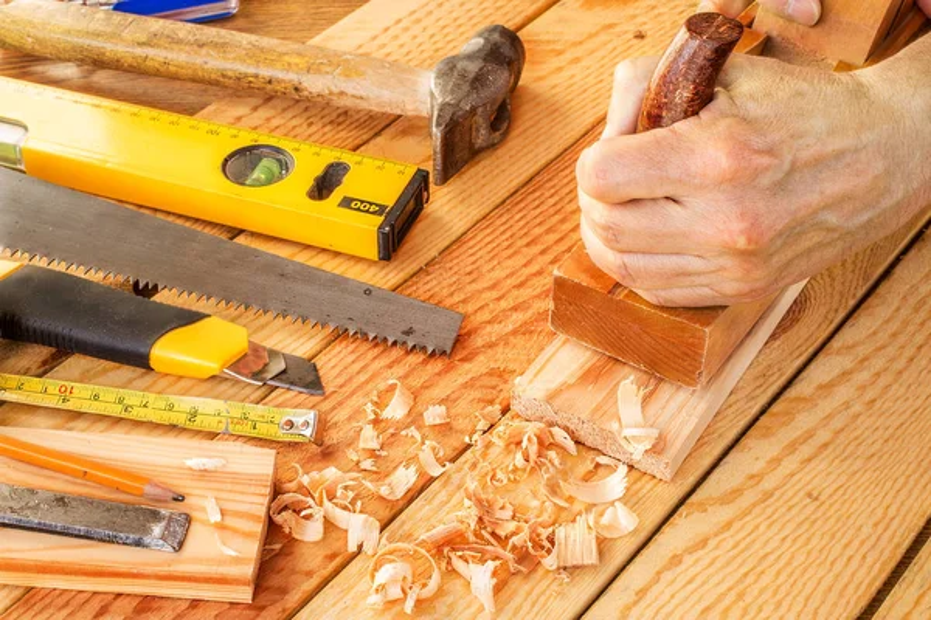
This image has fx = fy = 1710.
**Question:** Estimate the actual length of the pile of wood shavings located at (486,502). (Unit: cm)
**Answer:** 14.9 centimeters.

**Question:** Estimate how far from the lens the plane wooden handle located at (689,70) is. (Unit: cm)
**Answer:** 66.6 centimeters.

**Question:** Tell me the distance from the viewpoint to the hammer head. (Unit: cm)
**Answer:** 85.2 centimeters.

